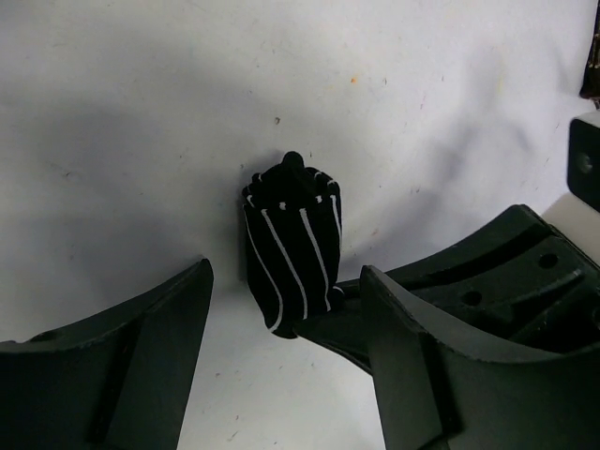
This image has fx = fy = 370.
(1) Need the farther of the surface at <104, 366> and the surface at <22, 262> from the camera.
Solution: The more distant is the surface at <22, 262>.
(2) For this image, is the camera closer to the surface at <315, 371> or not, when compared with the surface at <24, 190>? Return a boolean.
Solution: false
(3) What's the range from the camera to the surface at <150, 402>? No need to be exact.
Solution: Somewhere near 4 inches.
